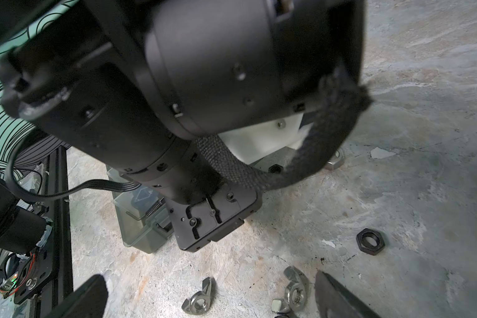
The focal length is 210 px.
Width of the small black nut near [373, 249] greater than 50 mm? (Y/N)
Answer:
N.
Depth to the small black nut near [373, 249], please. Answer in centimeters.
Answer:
It's about 17.7 cm away.
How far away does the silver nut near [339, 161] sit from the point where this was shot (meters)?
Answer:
It's roughly 0.234 m from the lens.
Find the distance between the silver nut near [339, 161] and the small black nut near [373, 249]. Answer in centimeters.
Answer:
The distance is about 9.1 cm.
